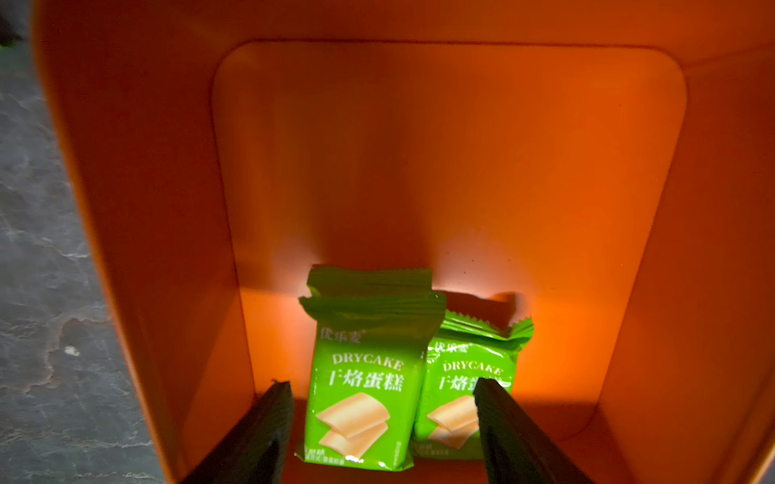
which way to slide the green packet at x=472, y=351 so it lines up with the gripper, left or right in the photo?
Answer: left
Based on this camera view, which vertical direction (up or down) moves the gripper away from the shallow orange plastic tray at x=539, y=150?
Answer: down
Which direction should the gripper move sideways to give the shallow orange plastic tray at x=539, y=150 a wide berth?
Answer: left
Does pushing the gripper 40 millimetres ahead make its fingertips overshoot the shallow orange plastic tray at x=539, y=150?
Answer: nope
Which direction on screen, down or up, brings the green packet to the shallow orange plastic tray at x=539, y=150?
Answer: up
